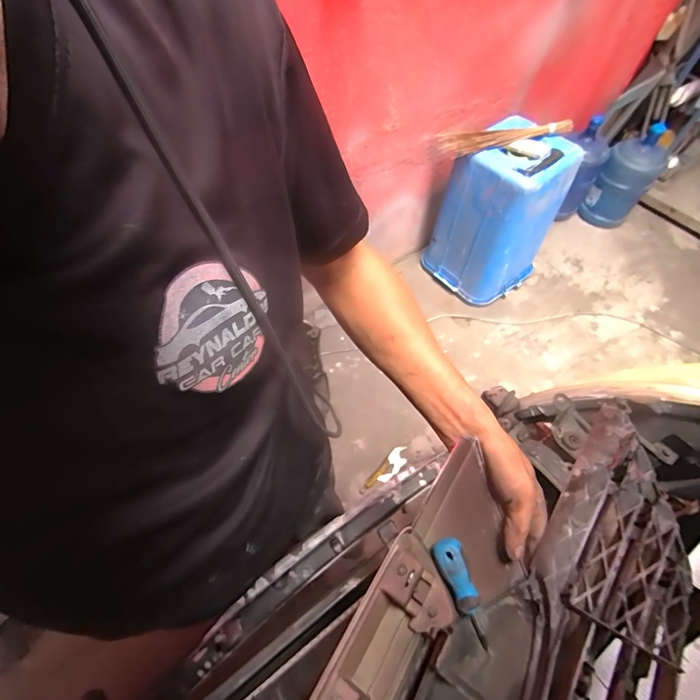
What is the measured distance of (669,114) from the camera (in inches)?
71.02

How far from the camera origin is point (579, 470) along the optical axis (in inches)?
14.18

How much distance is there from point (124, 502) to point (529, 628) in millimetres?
364

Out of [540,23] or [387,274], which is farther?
[540,23]

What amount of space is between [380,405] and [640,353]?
1098 mm

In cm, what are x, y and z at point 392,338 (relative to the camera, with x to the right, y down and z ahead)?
(4.6, -1.3, 39.5)

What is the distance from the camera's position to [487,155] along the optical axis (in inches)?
50.13

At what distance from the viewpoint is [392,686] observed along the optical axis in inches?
12.56

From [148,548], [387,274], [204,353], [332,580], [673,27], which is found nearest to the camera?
[204,353]

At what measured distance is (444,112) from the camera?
131.0 cm

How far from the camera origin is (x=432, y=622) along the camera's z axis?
325mm

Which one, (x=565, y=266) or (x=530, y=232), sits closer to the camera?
(x=530, y=232)

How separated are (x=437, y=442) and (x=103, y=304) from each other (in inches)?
50.14

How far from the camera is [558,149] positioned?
124.6 centimetres

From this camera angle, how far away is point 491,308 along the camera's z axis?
1763 millimetres

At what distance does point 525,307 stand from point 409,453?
0.963 m

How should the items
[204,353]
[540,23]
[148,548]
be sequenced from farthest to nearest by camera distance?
[540,23]
[148,548]
[204,353]

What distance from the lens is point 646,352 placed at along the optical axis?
4.913 ft

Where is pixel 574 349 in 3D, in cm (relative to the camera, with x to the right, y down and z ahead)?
(99.2, -0.1, 158.1)

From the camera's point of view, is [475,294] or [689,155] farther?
[689,155]

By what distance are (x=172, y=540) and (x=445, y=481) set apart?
25.2cm

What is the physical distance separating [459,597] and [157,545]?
270mm

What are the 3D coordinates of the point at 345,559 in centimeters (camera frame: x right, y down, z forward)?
(-1.5, 65.8, 112.2)
